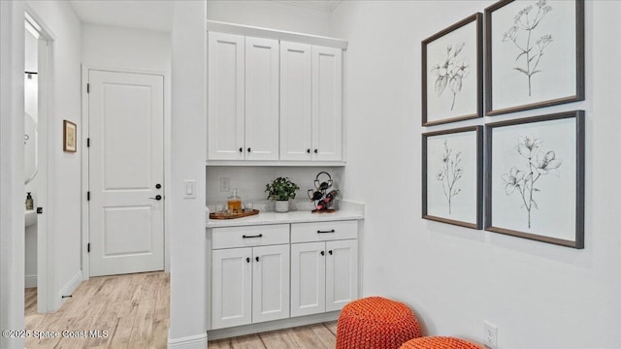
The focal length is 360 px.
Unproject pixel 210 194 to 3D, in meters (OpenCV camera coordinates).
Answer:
(-0.86, 0.17, 3.05)

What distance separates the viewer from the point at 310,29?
3438 millimetres

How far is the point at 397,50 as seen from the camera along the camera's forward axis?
2457mm

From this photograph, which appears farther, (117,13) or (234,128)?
(117,13)

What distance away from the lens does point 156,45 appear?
414 centimetres

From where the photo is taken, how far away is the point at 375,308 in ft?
7.03

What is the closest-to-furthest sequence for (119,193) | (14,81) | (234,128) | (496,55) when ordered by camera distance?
(496,55) < (14,81) < (234,128) < (119,193)

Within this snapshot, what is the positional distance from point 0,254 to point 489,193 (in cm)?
264

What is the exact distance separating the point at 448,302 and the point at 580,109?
3.91 ft

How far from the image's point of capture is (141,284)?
377 centimetres

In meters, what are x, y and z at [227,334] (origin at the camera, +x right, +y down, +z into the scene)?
(-0.61, 1.17, 2.59)

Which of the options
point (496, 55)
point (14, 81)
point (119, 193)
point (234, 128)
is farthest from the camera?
point (119, 193)

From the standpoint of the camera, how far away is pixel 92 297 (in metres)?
3.40

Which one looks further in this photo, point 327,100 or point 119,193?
point 119,193

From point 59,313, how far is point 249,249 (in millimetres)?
1867

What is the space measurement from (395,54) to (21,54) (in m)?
2.33

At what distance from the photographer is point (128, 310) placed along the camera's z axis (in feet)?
10.2

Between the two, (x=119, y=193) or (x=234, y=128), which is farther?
(x=119, y=193)

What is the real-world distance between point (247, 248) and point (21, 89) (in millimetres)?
1702

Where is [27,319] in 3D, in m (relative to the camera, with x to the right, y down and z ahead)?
(-2.31, 1.18, 2.89)

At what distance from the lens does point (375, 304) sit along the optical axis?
2.21 metres

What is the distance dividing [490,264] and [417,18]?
5.00 ft

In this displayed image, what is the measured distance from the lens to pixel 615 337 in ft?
4.09
